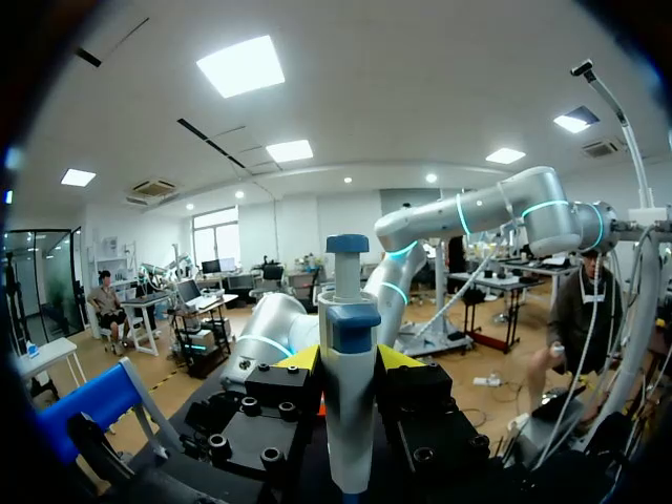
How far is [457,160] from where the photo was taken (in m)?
3.553

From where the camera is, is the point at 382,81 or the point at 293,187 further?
the point at 293,187

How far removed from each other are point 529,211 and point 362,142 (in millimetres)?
3049

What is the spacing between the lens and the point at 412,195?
5.419 meters

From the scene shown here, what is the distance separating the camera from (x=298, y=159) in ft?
10.768

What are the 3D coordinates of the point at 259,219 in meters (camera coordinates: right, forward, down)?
(-2.173, 5.212, -1.077)

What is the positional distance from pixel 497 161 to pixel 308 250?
182.40 inches

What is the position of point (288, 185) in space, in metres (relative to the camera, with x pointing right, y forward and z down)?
(-1.218, 4.331, -1.616)

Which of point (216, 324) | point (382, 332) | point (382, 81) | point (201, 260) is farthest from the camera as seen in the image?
point (201, 260)

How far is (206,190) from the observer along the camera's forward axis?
355.3 cm

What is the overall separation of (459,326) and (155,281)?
442.2 centimetres

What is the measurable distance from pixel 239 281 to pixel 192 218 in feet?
8.000

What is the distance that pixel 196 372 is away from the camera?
5.869ft

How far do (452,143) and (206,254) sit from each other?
620.9 centimetres

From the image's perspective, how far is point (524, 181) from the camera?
0.332 metres

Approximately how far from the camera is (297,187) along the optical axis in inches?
179.78

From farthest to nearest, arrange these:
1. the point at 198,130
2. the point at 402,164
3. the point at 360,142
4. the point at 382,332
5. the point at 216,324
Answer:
the point at 402,164
the point at 360,142
the point at 216,324
the point at 198,130
the point at 382,332

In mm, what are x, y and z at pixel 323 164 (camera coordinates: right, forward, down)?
(-404, 3649, -1740)

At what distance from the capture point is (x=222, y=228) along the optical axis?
5209mm

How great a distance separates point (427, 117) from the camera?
7.063 feet

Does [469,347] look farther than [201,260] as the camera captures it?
No

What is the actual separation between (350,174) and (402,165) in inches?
40.43

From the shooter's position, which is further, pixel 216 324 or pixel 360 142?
pixel 360 142
